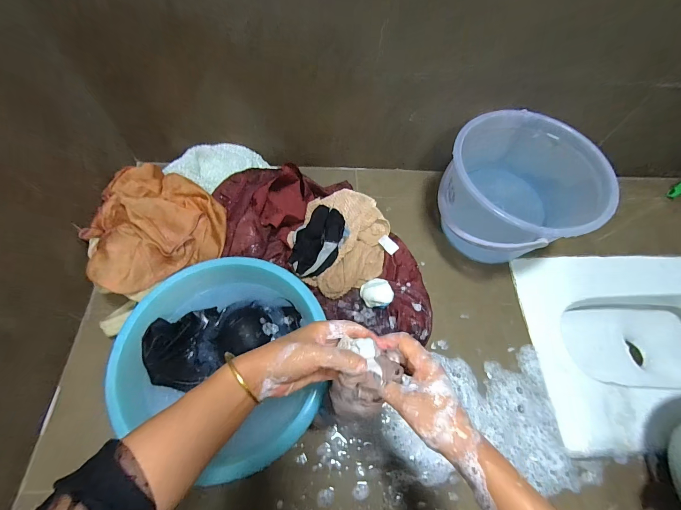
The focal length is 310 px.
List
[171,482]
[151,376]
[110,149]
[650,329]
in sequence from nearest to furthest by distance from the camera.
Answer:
[171,482] → [151,376] → [110,149] → [650,329]

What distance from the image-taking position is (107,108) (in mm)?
684

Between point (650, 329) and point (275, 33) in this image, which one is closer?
point (275, 33)

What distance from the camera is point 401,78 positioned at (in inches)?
25.60

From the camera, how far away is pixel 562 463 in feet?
1.868

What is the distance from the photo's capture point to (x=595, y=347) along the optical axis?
0.841m

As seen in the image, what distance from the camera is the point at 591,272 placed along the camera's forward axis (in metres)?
0.778

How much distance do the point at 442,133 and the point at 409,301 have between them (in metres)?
0.418

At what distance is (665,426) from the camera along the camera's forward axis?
590mm

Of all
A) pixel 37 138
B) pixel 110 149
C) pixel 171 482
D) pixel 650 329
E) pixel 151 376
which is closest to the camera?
pixel 171 482

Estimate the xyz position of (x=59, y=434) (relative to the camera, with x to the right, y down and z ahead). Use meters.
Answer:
(-0.491, 0.313, 0.549)

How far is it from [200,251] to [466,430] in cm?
54.3

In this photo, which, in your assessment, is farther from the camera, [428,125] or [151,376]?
[428,125]

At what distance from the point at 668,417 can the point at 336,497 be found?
637 mm

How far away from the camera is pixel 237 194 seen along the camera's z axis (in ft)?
2.182

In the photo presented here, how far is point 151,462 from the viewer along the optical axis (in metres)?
0.245

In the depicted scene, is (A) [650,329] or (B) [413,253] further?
(A) [650,329]

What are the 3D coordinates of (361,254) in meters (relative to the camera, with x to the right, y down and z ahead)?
(0.047, -0.002, 0.691)

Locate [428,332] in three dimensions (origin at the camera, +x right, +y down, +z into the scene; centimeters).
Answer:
(18.8, 16.5, 66.8)

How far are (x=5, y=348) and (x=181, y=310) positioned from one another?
0.861ft

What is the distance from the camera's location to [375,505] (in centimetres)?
52.8

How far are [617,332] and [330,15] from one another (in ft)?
3.298

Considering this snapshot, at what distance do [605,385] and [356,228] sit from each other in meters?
0.605
